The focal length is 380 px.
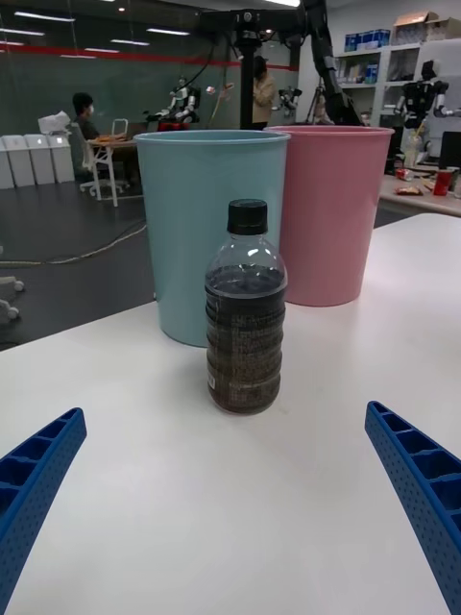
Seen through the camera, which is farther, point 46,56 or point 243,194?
point 46,56

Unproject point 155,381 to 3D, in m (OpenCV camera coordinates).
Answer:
(-0.076, 0.073, 0.387)

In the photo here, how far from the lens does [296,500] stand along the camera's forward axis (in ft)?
0.854

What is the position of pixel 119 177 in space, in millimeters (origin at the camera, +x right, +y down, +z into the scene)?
(-1506, -1822, 5185)

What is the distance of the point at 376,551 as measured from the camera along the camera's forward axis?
227 millimetres

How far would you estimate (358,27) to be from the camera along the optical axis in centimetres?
639.8

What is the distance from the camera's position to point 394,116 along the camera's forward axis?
643.1 centimetres

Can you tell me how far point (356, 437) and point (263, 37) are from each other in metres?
0.888

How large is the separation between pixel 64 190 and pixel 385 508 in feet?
20.751

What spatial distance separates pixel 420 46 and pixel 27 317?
6.815 metres

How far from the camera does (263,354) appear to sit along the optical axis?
1.030ft

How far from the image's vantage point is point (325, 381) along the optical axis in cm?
38.1

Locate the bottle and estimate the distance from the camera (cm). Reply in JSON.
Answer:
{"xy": [245, 307], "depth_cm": 29.0}

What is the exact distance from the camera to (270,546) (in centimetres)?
23.2

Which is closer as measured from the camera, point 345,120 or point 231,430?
point 231,430

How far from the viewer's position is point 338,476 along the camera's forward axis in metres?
0.277

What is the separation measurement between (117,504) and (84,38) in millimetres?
7268

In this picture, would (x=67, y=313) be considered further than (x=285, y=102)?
No
